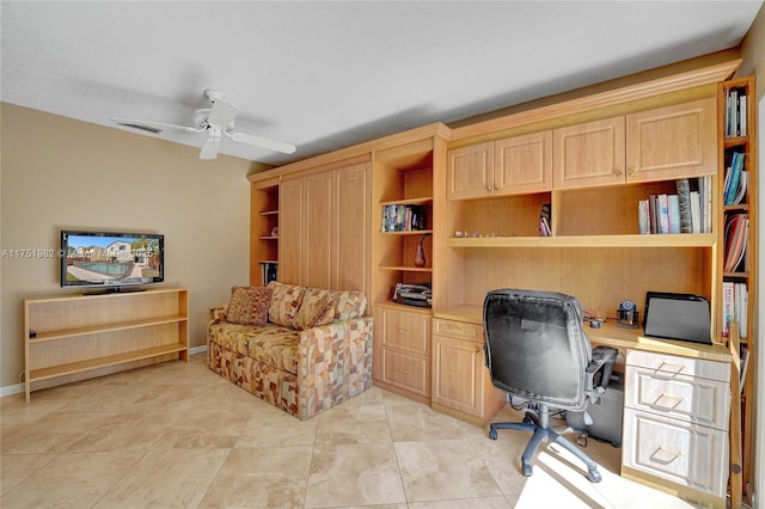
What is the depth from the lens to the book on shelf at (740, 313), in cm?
176.1
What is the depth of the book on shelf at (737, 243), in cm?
177.8
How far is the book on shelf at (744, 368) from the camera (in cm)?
171.3
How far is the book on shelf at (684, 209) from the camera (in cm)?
190.1
